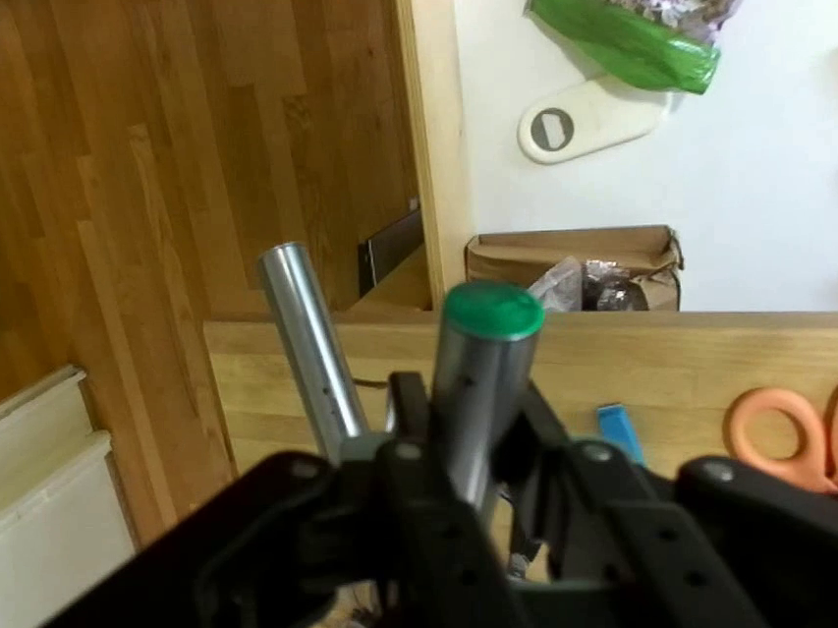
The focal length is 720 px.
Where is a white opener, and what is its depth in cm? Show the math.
Location: (592, 120)
Endpoints: (589, 80), (610, 146)
Apparent size = √((610 - 589)² + (146 - 80)²) = 69 px
True size ≈ 5.0 cm
Distance from the camera = focal length · true size / apparent size = 720 · 5.0 / 69 = 52.2 cm
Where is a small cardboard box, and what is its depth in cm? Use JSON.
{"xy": [572, 250], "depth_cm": 56.3}
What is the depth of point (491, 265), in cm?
56.3
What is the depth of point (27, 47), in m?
1.668
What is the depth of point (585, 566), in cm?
11.2
